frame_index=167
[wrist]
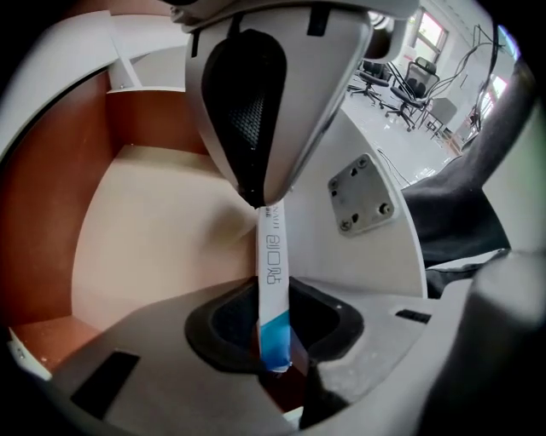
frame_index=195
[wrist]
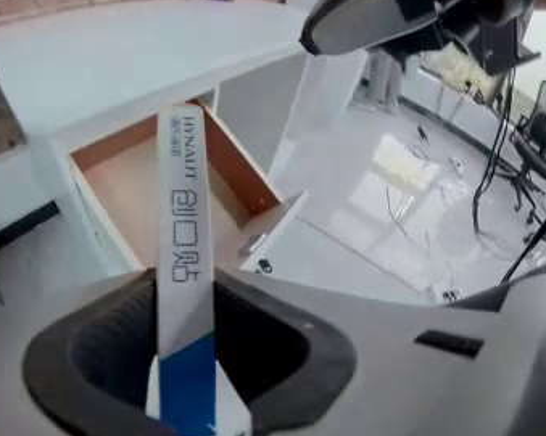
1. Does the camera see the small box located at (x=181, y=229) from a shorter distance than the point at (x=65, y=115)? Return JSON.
{"answer": true}
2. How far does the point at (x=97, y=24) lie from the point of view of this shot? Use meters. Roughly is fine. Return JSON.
{"answer_m": 0.32}
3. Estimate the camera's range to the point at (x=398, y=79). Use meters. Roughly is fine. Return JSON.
{"answer_m": 2.21}
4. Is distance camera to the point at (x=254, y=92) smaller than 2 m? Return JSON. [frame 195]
{"answer": true}
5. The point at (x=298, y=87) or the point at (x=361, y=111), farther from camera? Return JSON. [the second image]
{"answer": "point at (x=361, y=111)"}
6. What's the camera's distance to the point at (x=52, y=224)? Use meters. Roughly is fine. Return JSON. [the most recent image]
{"answer_m": 0.71}
